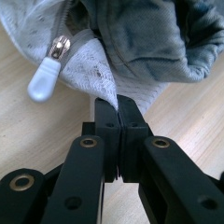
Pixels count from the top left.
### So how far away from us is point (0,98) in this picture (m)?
0.131m

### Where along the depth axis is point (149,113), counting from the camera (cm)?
15.8cm

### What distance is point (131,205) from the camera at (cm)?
13.2cm

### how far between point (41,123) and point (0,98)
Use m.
0.032m

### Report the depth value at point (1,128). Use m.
0.125m

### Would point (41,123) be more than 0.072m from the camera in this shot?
yes

